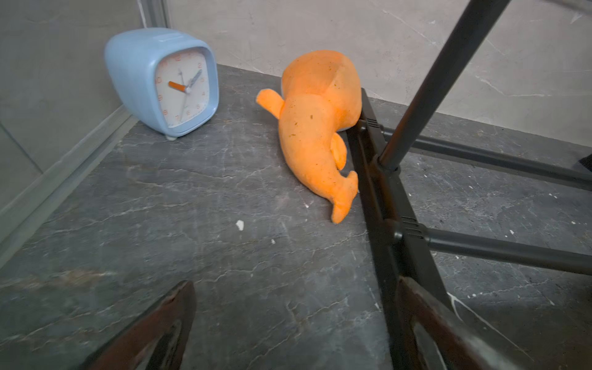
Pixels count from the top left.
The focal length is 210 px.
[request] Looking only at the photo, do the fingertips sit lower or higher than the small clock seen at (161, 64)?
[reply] Lower
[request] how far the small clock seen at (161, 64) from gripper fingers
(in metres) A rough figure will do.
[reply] Approx. 0.22 metres
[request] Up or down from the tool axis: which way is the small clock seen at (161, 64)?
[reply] Up
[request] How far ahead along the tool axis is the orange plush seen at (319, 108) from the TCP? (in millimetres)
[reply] Approx. 174 millimetres
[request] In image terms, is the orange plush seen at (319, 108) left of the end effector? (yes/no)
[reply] No
